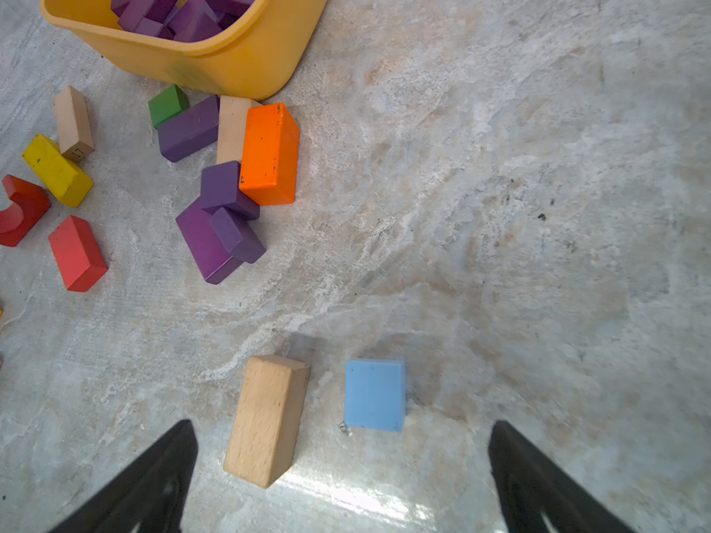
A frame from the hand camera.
Taking depth into account, what's the distance between the table @ [542, 184] and the blue block @ [374, 396]?
Answer:
0.171 m
dist the orange block @ [269, 155] to the tan bar @ [268, 420]?
Answer:
0.171 m
For the log: distance between the green block @ [168, 105] and the spot at pixel [409, 117]?
Answer:
0.228 m
What's the range from the camera to the blue block @ [374, 396]?
Answer:
0.176 m
hey which is further back, the tan bar @ [268, 420] or the green block @ [168, 105]
Answer:
The green block
The spot at pixel [632, 214] is it farther from camera than the spot at pixel [409, 117]?
Answer:
No
